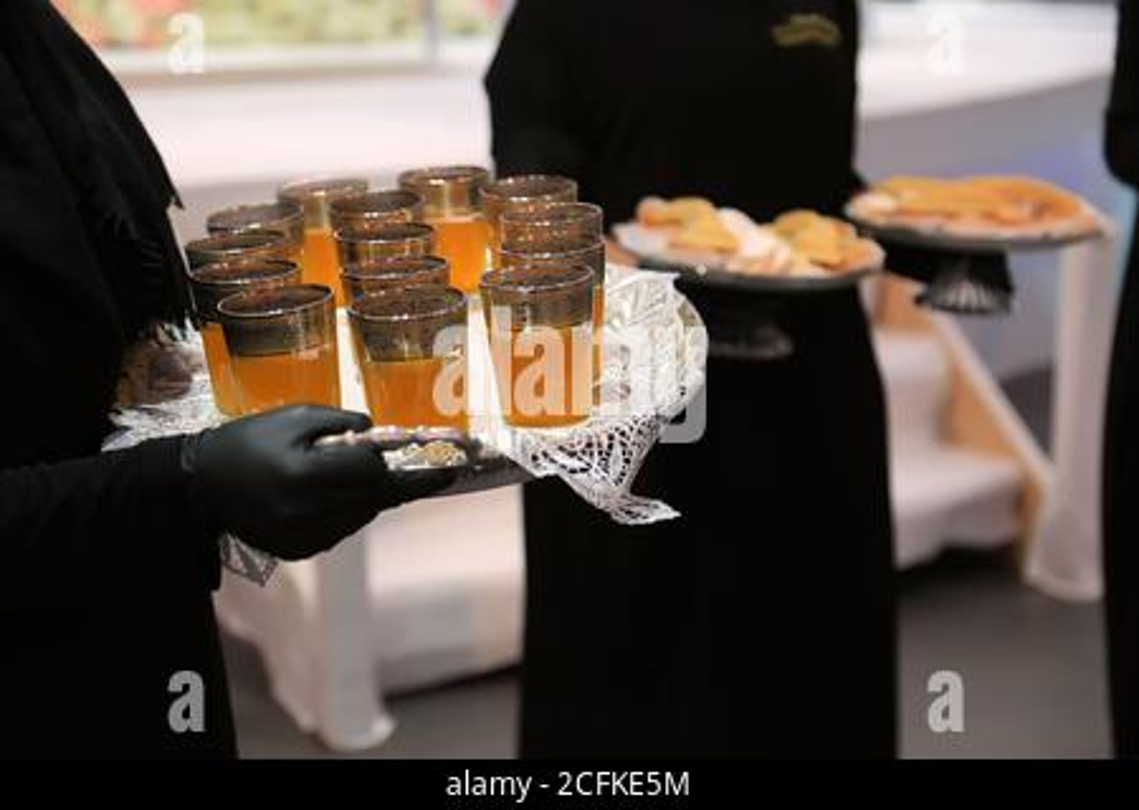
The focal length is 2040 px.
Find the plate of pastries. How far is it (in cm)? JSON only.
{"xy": [747, 246], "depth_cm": 183.3}
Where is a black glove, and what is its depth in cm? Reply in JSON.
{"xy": [294, 479], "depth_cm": 117.1}
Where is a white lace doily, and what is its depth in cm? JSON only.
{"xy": [570, 454], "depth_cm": 127.3}
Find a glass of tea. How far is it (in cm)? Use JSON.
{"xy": [542, 342], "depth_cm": 133.6}
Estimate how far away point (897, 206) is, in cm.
208.2
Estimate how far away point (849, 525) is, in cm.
213.2
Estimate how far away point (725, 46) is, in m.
1.98
